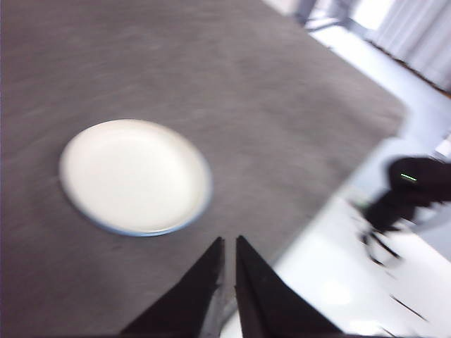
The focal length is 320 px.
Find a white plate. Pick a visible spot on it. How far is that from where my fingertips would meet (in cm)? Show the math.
Where the fingertips would meet: pixel (233, 246), depth ≈ 12.3 cm
White plate: pixel (134, 175), depth ≈ 50.2 cm
Ahead = object depth − fingertip depth = 50.2 − 12.3 = 37.9 cm
Right of the fingertips ≈ -15.2 cm
Down from the fingertips ≈ -2.0 cm
Total distance = √(ahead² + right² + down²) = √(37.9² + (-15.2)² + (-2.0)²) = 40.9 cm
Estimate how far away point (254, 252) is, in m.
0.105
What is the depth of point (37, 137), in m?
0.492
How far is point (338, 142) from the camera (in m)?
0.732
